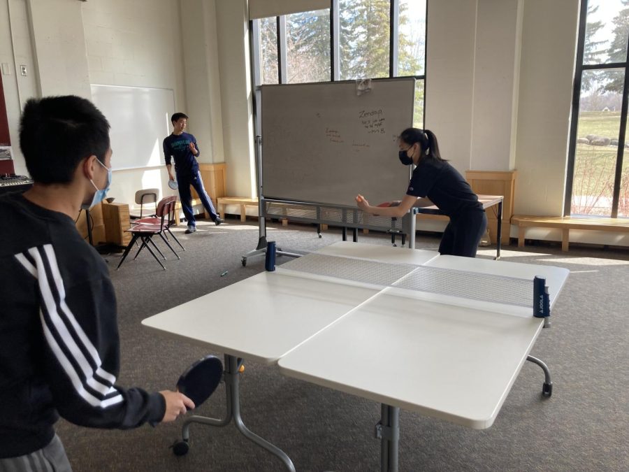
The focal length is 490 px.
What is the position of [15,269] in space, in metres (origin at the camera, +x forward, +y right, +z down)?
(0.92, -0.56, 0.06)

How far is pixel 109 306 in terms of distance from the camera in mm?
1015

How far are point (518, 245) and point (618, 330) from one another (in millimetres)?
2558

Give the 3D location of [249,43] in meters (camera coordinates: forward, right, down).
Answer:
(7.40, -0.97, -2.89)

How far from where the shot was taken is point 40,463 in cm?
104

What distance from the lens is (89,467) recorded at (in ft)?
6.91

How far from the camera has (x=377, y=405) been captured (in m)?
2.53

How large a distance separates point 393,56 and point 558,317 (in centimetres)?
418

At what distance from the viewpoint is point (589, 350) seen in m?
3.11

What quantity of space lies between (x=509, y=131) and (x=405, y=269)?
4022 millimetres

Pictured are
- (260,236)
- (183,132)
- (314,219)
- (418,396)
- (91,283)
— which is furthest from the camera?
(183,132)

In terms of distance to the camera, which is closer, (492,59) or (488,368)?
(488,368)

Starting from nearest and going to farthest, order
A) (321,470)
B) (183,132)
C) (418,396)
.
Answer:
(418,396) → (321,470) → (183,132)

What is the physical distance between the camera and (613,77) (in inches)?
216

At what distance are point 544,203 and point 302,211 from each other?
3.11 meters

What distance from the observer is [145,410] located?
42.2 inches

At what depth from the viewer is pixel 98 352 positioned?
3.23 ft

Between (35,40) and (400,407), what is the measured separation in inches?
237

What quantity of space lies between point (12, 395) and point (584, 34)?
6.35 metres

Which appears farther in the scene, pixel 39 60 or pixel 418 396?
pixel 39 60

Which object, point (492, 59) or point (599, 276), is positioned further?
point (492, 59)

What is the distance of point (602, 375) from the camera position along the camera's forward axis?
278 cm

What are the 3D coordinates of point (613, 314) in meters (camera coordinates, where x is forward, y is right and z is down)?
(3.70, 2.25, 0.59)
